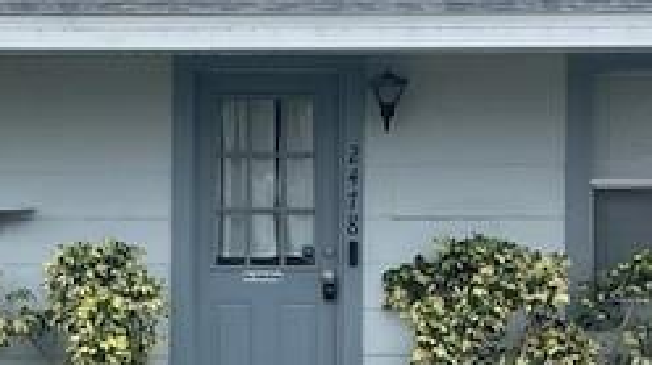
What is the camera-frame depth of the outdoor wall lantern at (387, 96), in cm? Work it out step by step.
Edges: (403, 75), (383, 129)
Physical span across the view ≈ 29.6 cm
Span in the image = √((403 - 383)² + (129 - 75)²) = 58 px
Focal length ≈ 1960 px
Distance from the camera = focal length × physical span / span in the image = 1960 × 29.6 / 58 = 1000.3 cm
